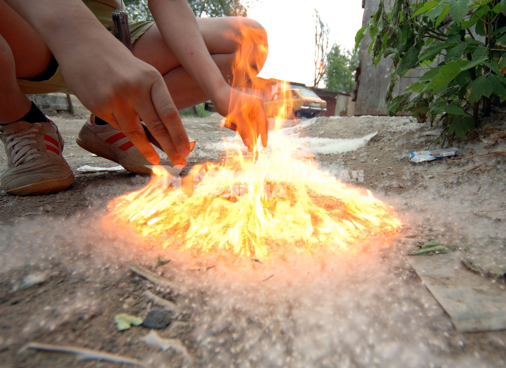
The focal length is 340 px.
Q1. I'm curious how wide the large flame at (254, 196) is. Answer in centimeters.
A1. 44.8 cm

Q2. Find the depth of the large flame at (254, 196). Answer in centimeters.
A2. 54.9 cm

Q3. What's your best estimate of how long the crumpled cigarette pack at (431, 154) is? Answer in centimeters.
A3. 10.6 cm

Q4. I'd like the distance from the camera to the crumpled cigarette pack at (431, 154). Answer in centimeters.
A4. 73.5 cm

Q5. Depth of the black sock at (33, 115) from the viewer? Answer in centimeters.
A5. 62.7 cm

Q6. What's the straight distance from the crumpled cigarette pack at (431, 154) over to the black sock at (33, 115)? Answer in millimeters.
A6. 800 mm

